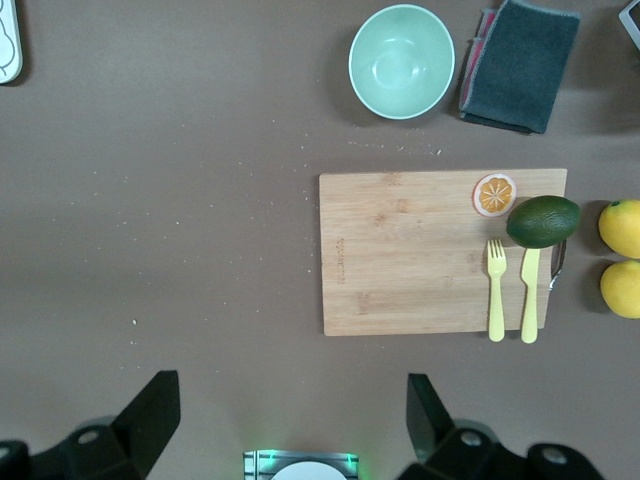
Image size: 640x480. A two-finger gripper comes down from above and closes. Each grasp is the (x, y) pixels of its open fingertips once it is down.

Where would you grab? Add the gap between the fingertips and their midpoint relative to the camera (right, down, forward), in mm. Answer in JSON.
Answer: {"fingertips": [[521, 252], [557, 188]], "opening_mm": 90, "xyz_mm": [278, -26, 493]}

